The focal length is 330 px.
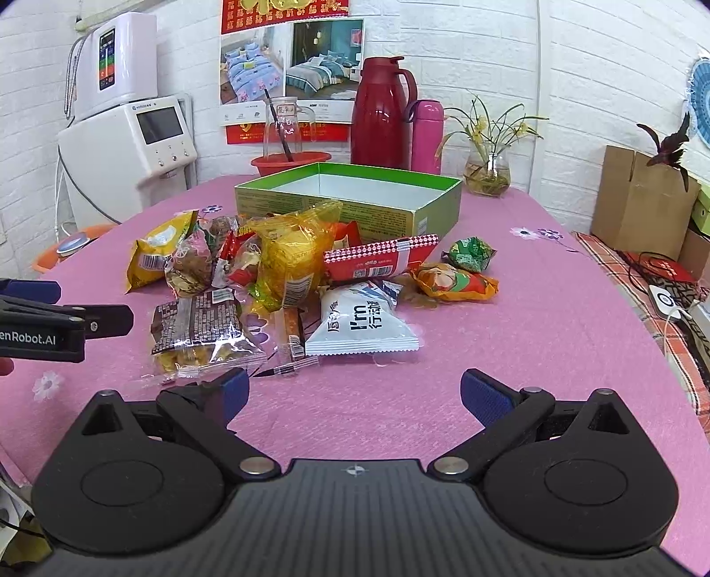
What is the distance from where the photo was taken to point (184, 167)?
87.4cm

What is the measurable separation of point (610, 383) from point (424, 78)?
740mm

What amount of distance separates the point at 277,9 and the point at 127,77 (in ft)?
1.419

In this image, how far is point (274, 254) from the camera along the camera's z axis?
0.779 ft

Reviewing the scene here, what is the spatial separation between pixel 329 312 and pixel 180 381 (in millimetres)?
126

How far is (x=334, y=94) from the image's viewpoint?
705 millimetres

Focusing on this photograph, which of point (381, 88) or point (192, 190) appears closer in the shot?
point (381, 88)

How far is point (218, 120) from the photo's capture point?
0.799m

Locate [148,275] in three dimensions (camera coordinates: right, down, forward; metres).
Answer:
(-0.235, -0.015, 0.321)

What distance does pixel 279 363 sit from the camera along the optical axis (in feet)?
0.787

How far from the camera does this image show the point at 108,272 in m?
0.375

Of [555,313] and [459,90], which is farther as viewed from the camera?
[459,90]

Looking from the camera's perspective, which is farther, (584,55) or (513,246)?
(584,55)

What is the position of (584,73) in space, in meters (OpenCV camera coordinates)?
(0.568, -0.535, 0.545)

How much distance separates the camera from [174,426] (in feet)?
0.228

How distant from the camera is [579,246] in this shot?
17.12 inches

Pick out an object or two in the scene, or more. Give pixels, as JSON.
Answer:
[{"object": "green box", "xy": [351, 195]}]

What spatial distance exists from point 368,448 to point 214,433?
13.3 centimetres
